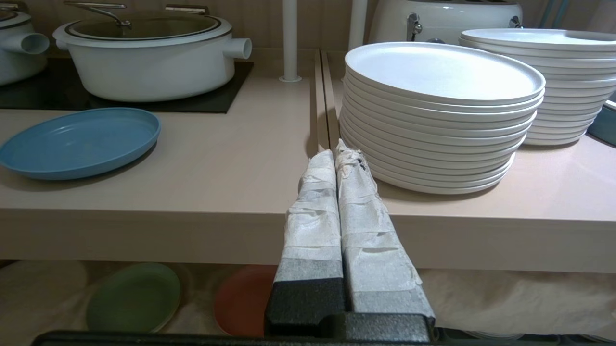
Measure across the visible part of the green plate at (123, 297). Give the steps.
Physical span ≈ 19.4 cm
Edges: (92, 297), (180, 297)
Span in pixels = 180 - 92 = 88 px
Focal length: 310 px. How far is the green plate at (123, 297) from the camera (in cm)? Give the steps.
Distance from the camera = focal length * physical span / span in pixels = 310 * 19.4 / 88 = 68.3 cm
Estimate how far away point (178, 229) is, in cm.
34.2
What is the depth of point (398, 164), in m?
0.339
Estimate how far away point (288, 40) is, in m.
0.660
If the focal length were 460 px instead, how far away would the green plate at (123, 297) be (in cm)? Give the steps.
Distance from the camera = focal length * physical span / span in pixels = 460 * 19.4 / 88 = 101.4 cm
